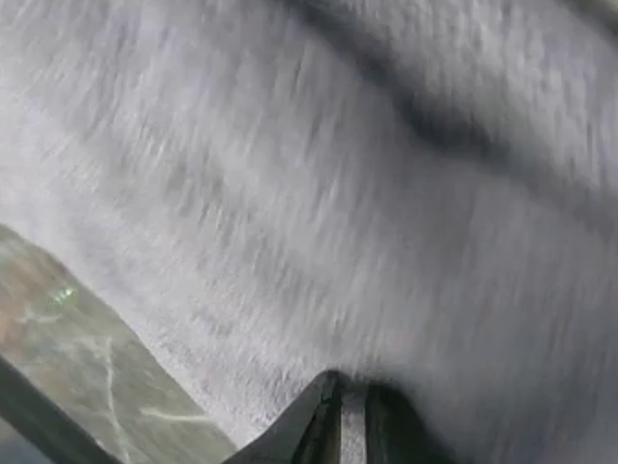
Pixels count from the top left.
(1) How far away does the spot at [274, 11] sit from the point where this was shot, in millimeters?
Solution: That's 105 mm.
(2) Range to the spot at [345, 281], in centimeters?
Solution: About 12.5 cm.
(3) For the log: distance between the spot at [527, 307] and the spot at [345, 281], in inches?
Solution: The distance is about 1.3 in.
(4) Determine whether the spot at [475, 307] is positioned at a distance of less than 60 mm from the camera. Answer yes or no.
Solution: No.
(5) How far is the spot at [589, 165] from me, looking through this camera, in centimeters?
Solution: It's roughly 8.6 cm from the lens.
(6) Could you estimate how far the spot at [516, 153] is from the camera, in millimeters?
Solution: Somewhere near 92 mm.
